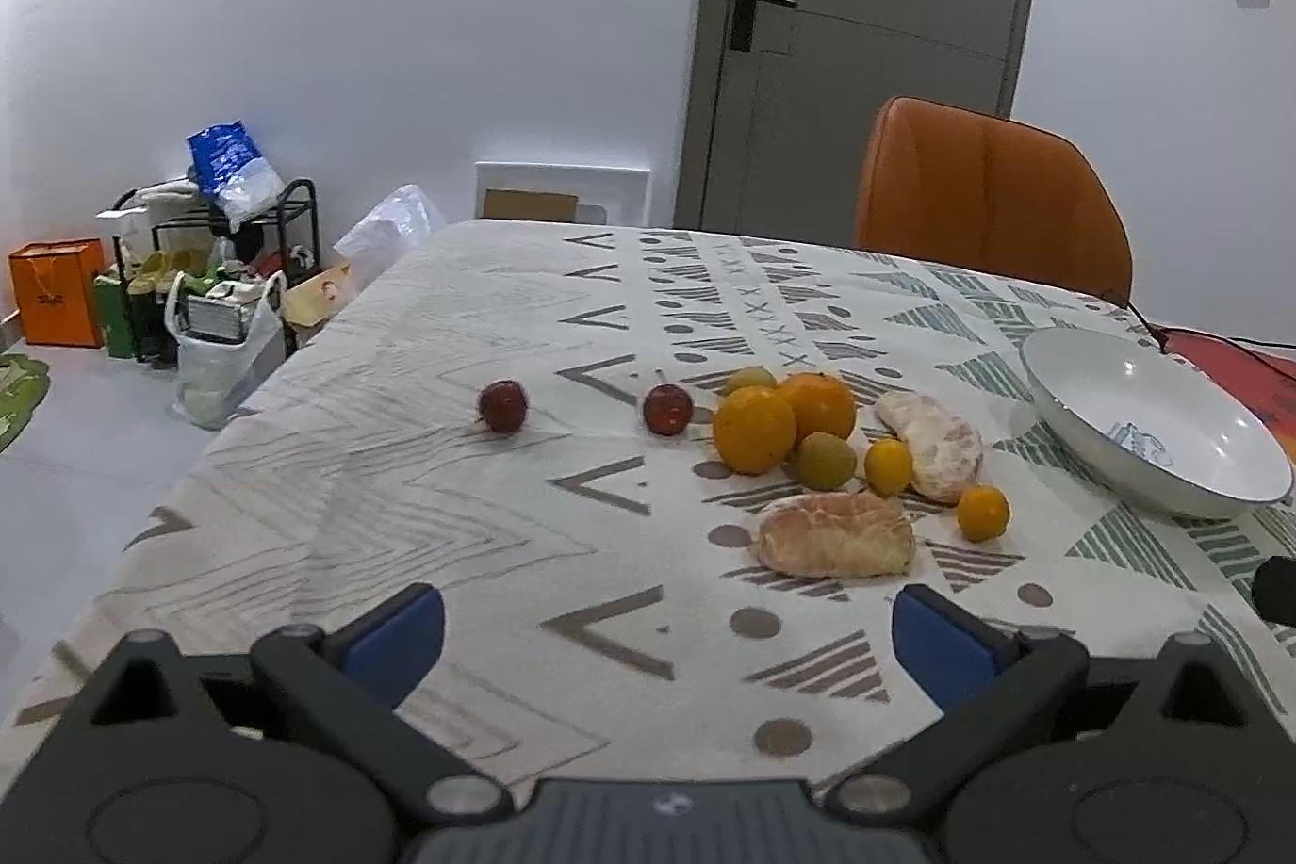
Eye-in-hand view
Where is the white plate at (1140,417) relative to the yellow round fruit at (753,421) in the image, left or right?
right

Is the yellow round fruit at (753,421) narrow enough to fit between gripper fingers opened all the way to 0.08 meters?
yes

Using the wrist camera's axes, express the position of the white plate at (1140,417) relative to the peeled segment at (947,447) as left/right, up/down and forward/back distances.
0.189 meters to the right / 0.016 meters up / 0.079 meters forward

